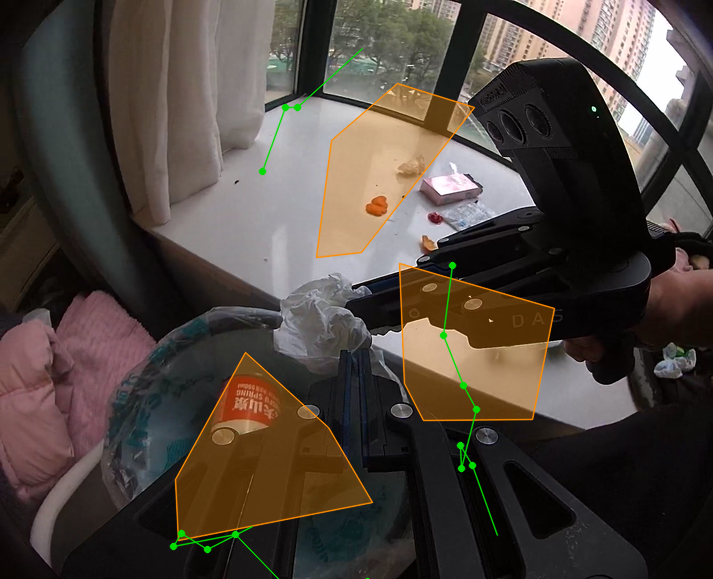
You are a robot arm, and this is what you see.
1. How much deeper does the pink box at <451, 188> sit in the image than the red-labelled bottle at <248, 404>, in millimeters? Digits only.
326
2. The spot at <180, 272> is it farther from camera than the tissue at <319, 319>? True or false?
True.
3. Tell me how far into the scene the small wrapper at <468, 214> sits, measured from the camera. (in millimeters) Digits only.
523
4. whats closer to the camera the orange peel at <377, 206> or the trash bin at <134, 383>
trash bin
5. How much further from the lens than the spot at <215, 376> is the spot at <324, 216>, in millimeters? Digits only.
206
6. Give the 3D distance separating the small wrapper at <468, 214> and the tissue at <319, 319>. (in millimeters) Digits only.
492
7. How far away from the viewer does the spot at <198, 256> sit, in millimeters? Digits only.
367
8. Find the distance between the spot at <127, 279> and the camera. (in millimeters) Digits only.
392
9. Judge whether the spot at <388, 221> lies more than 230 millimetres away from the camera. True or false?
True.
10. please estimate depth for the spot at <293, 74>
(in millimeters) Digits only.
730
